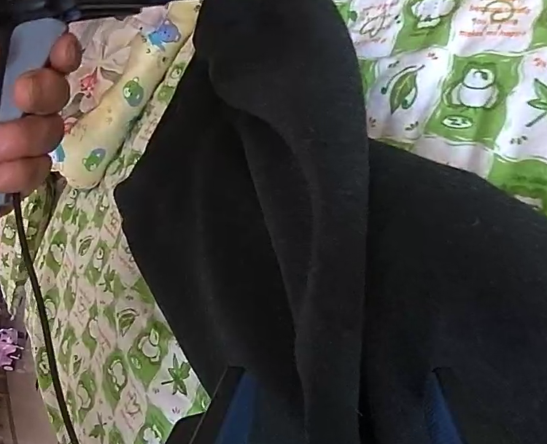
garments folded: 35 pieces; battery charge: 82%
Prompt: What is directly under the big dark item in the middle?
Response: the green and white patterned bedding

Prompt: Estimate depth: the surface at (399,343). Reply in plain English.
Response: I'd say 13.7 cm.

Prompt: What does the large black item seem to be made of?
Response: It seems to be made of soft, thick fabric.

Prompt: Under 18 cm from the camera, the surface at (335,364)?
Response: yes

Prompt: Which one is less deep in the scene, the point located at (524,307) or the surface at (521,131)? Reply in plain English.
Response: The nearer one is the point located at (524,307).

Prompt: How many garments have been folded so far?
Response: 35 pieces

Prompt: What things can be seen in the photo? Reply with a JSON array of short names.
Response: ["black cloth", "green and white patterned bedding", "yellow patterned cushion", "hand", "handheld device", "black cord", "gripper fingers"]

